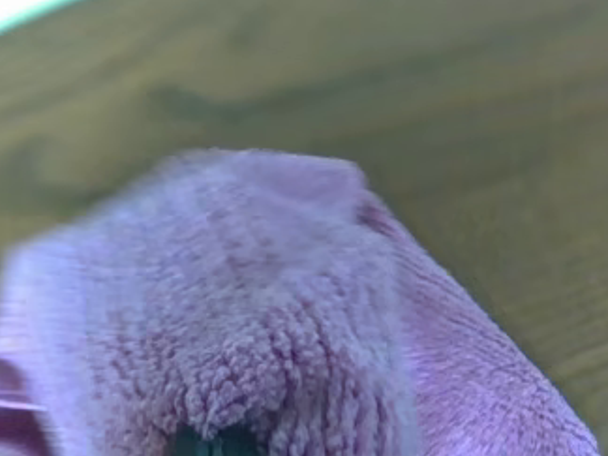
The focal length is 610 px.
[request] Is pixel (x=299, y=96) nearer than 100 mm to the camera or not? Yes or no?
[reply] No.
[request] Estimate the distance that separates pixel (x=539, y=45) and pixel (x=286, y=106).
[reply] Close to 100 mm.
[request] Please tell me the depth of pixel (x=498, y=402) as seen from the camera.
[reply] 201 mm or so.
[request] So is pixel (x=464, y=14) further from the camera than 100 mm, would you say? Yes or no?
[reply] Yes.
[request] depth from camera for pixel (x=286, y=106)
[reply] I'd estimate 252 mm.
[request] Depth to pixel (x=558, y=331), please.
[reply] Its depth is about 223 mm.
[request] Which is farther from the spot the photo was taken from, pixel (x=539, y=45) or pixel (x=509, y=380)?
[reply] The more distant is pixel (x=539, y=45).
